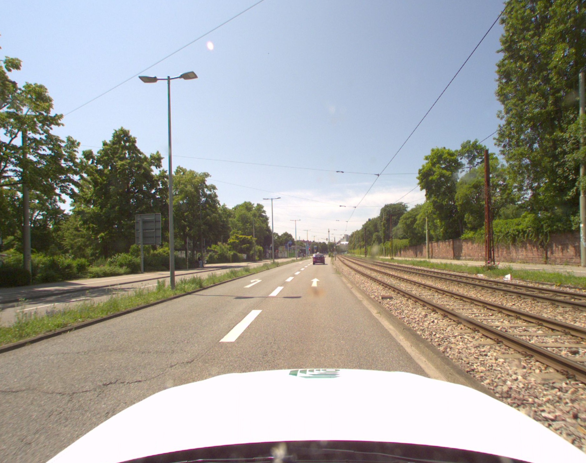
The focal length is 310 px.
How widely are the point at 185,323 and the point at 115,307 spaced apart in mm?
2847

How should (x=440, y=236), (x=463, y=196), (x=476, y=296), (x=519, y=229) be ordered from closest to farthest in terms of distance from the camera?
(x=476, y=296), (x=519, y=229), (x=463, y=196), (x=440, y=236)

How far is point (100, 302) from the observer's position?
930cm

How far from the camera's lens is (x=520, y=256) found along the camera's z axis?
2234 cm

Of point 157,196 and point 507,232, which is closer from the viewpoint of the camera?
point 507,232

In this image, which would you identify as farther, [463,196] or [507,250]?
[463,196]

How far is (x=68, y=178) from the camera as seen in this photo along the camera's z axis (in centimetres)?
1879

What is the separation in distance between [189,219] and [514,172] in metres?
40.1

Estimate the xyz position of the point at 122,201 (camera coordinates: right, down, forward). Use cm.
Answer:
(-2019, -339, 3867)

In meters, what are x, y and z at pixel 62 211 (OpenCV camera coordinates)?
(-38.24, -3.14, 54.68)

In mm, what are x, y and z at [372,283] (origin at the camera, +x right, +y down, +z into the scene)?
(3641, 2341, 13923)

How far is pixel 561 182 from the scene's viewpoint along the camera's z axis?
18.5 meters

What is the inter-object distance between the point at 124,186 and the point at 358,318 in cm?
3967

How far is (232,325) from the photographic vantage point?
21.0 ft

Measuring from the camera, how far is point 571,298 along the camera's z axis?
8298 mm

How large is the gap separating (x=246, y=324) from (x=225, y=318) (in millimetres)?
932

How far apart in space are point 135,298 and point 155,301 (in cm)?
56

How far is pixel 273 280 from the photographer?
17841 millimetres

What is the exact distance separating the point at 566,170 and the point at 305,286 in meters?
16.1

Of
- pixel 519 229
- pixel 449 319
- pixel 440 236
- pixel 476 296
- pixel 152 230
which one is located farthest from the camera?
pixel 440 236

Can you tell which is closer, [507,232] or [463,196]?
[507,232]

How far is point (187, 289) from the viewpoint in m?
12.8

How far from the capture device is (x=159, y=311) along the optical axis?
8.33 meters
